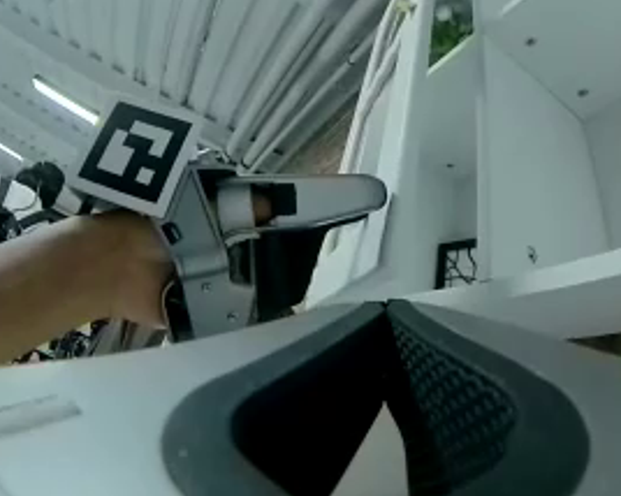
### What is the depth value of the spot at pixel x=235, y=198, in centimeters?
About 20.1 centimeters

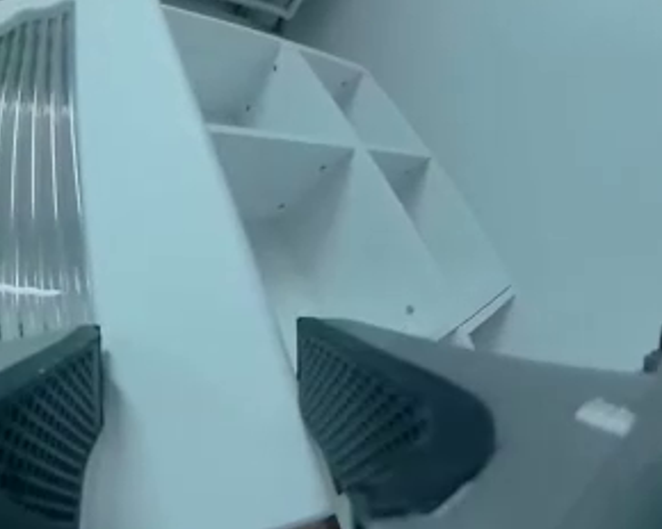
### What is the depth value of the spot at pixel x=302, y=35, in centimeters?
About 138.3 centimeters

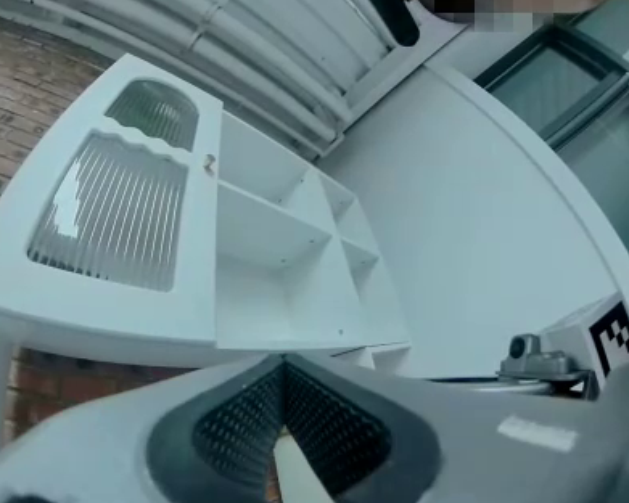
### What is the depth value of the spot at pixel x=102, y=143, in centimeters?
About 27.2 centimeters

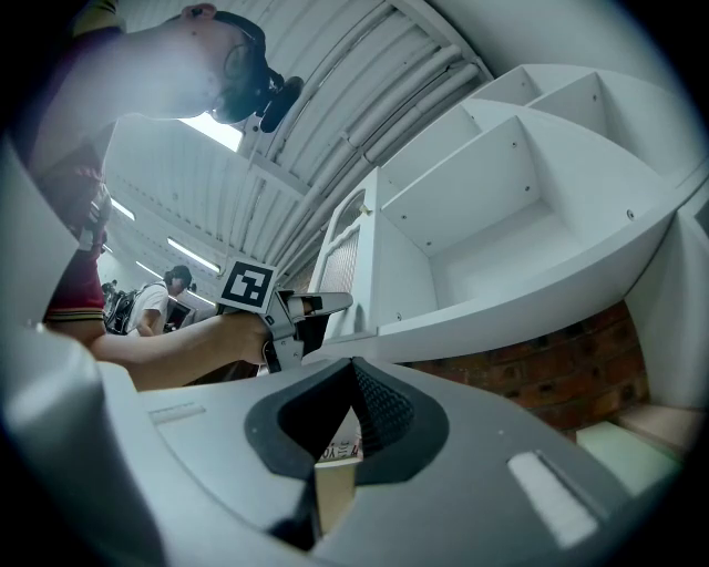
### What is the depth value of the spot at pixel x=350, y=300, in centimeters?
About 25.5 centimeters

